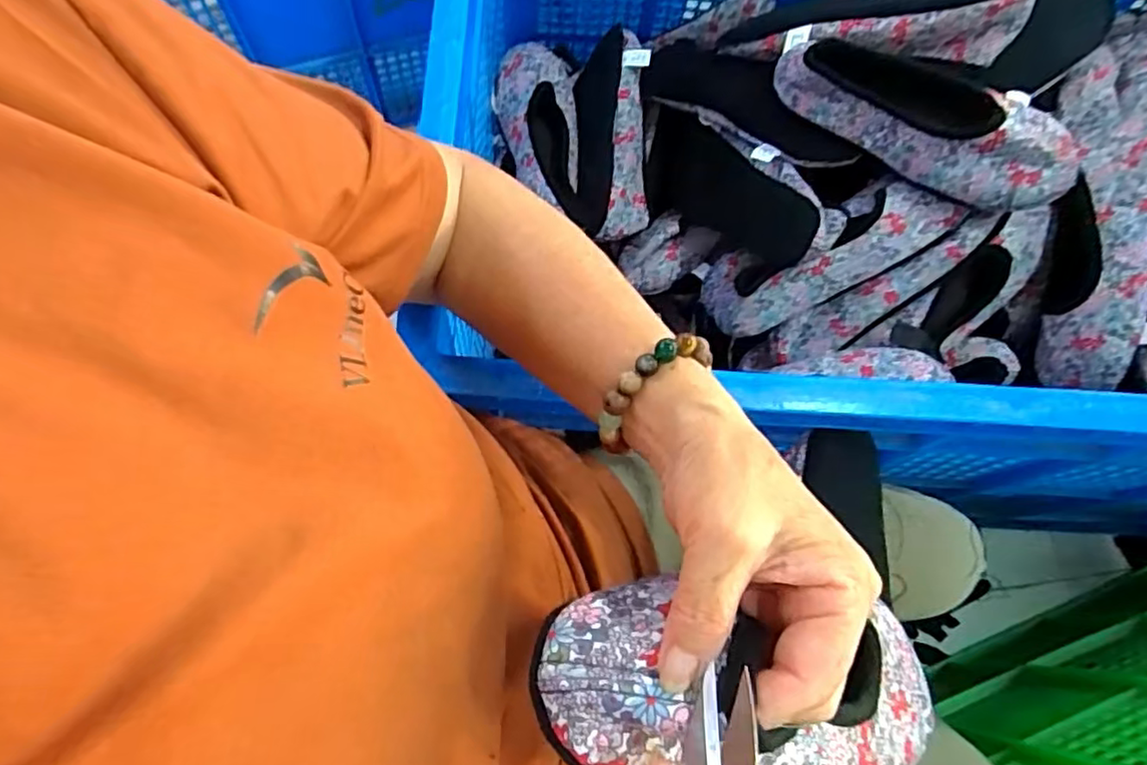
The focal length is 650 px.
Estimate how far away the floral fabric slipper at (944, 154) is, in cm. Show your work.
Edge pixels: (774, 76), (1075, 181)
Real size parallel to the image plane ≈ 28.8 cm
Size in pixels = √((1075 - 774)² + (181 - 76)²) = 319 px
Distance = focal length × real size / size in pixels = 650 × 28.8 / 319 = 58.7 cm
